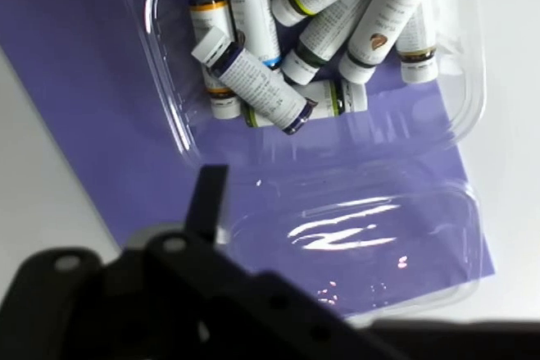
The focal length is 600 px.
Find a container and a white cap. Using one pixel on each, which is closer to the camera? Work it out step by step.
Container: pixel (364, 170), depth ≈ 42.0 cm
White cap: pixel (288, 15), depth ≈ 35.6 cm
Comparison: 35.6 < 42.0
Answer: white cap
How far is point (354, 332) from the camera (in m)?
0.09
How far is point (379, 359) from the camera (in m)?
0.08
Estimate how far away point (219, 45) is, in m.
0.34
